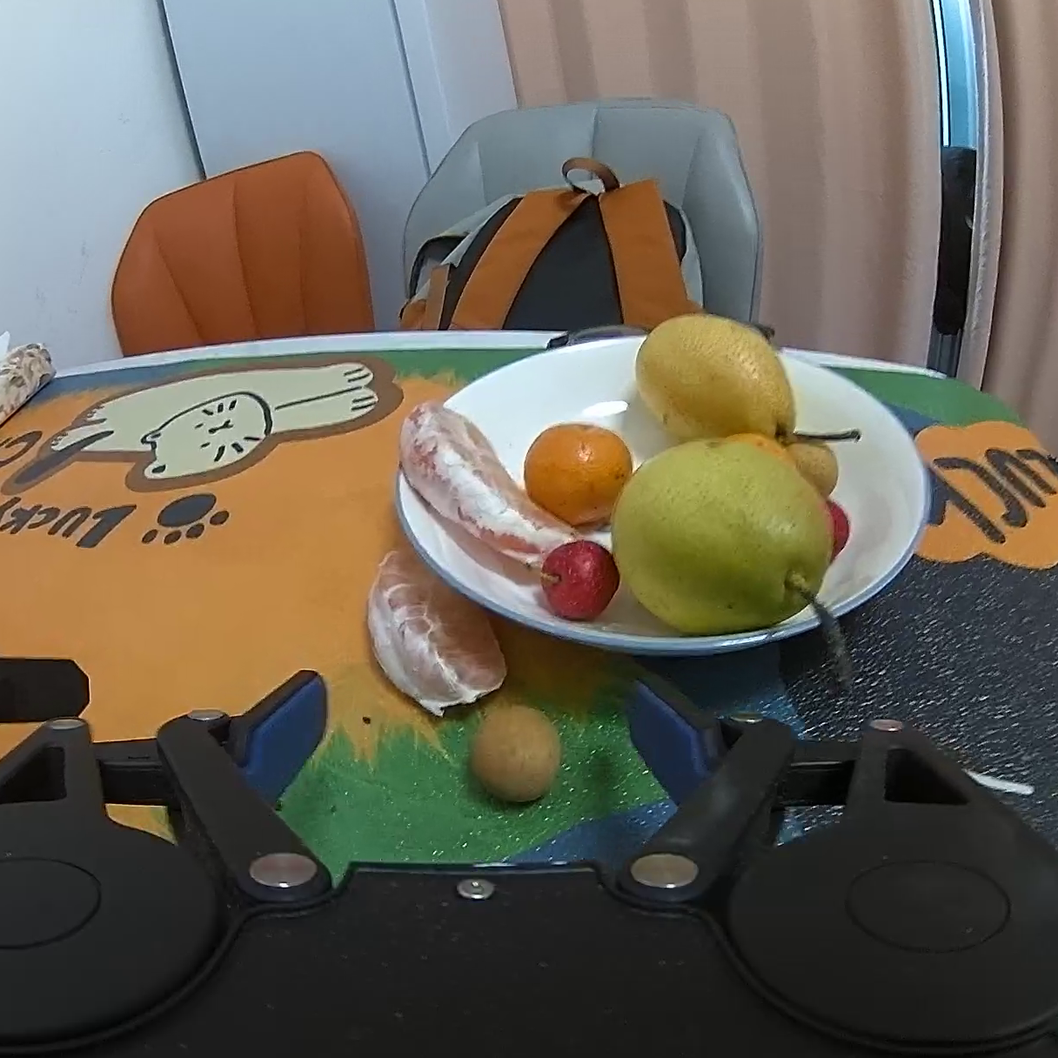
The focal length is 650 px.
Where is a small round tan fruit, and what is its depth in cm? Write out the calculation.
Position in the image: (517, 752)
Edges: (472, 739), (557, 768)
Size in pixels = sqrt((557 - 472)**2 + (768 - 739)**2) = 90 px
Actual size ~ 2.5 cm
Depth = focal length * actual size / size in pixels = 650 * 2.5 / 90 = 18.1 cm
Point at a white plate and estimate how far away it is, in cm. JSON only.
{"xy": [575, 383], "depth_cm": 31.1}
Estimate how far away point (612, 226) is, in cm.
63.3
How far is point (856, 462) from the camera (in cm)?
22.9
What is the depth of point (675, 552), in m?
0.166
